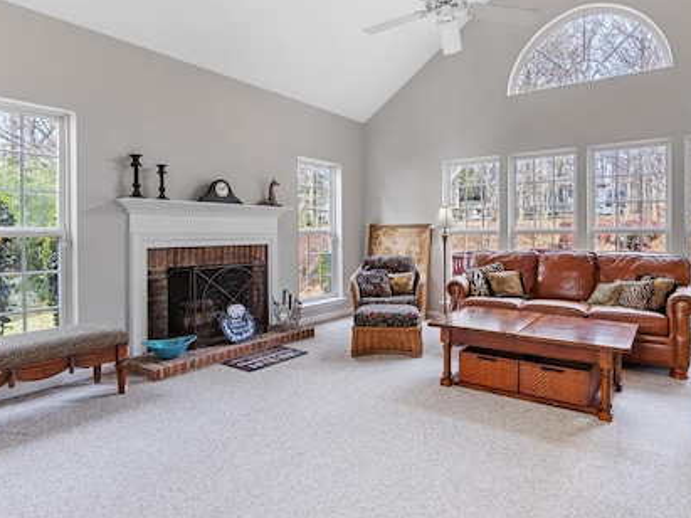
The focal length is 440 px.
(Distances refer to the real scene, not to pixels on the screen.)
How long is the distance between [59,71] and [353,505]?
377cm

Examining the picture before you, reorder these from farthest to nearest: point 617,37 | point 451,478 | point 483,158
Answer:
point 483,158, point 617,37, point 451,478

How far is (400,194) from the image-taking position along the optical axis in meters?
6.16

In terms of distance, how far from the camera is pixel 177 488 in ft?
7.55

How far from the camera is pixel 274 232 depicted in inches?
209

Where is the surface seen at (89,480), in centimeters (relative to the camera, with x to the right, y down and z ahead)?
(-121, 106, 245)

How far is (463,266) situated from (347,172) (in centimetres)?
209

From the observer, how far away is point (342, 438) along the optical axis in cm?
267

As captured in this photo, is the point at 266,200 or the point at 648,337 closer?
the point at 648,337

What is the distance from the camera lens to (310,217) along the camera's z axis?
19.5 ft

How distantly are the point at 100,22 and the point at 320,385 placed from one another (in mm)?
3403

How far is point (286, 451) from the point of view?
8.41 feet

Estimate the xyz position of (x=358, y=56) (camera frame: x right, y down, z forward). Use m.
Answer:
(0.19, -2.43, 5.20)

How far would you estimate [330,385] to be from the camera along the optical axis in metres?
3.55

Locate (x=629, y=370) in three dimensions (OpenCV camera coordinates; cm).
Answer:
(247, 97, 358)

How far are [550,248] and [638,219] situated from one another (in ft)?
3.25

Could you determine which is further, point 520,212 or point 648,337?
point 520,212

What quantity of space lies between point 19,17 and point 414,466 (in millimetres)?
4081

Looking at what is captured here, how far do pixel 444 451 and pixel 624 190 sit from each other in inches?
144

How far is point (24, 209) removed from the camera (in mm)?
3768

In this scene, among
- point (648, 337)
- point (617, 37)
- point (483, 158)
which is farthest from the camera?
point (483, 158)

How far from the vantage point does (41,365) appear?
3.19 m
